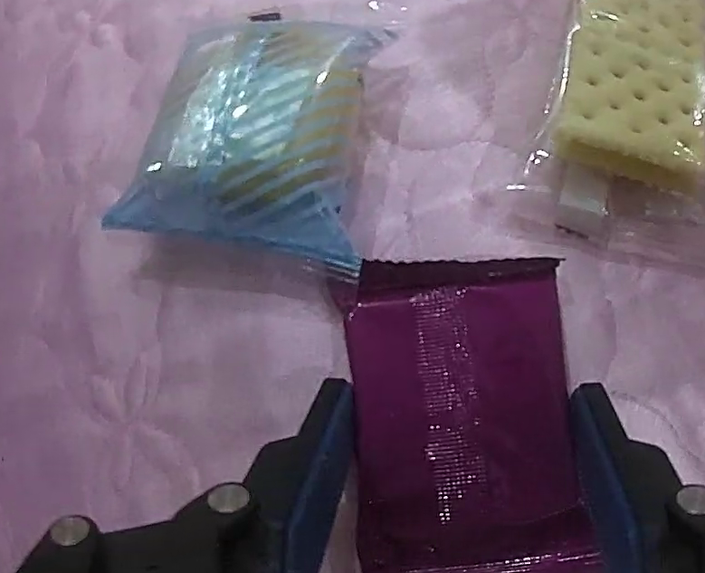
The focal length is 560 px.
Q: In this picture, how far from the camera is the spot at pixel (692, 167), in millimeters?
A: It's about 114mm away.
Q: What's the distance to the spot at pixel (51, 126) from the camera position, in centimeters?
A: It's about 17.1cm away.
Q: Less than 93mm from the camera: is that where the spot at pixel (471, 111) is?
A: No.
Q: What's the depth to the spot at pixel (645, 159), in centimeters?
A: 11.7cm or so.
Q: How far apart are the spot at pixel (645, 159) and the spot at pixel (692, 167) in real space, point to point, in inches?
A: Roughly 0.5in.
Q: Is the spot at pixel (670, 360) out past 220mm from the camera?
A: No.
